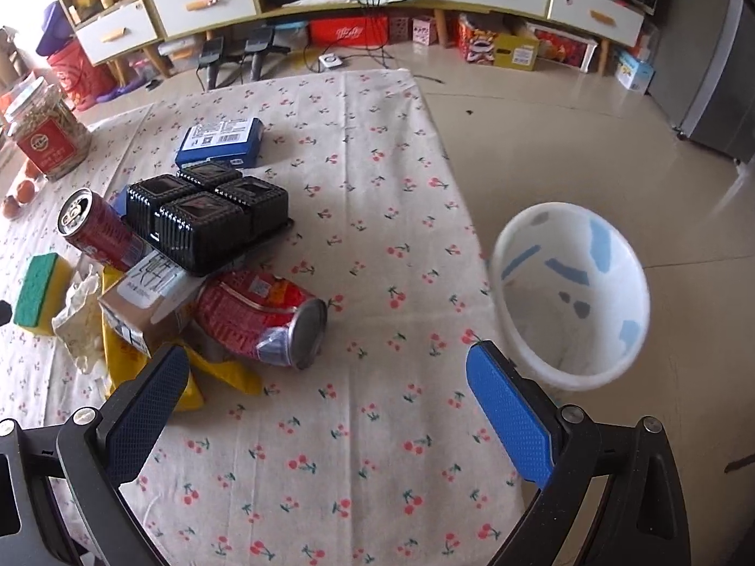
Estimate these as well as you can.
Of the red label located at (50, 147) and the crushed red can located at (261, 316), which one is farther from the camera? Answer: the red label
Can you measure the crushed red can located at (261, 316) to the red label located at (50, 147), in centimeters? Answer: about 43.5 cm
